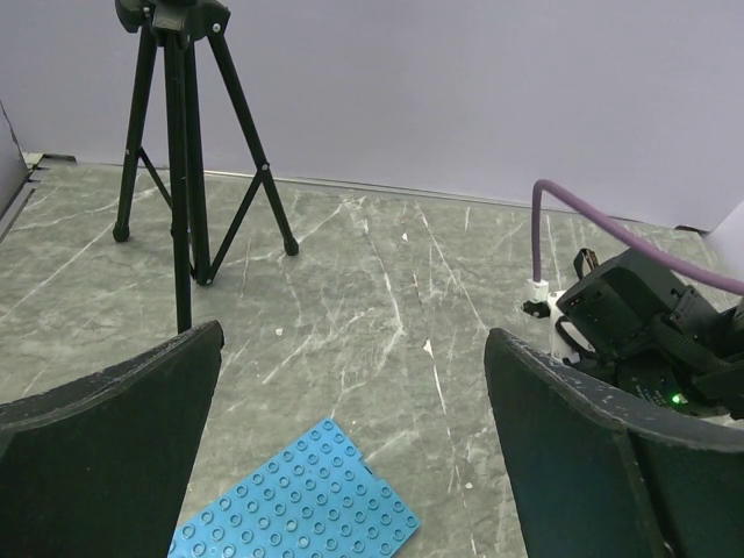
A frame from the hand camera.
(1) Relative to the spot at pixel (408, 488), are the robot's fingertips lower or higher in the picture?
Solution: Higher.
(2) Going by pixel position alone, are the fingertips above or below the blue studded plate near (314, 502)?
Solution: Above.
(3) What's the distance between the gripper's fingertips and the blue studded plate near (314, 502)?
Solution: 297 millimetres.
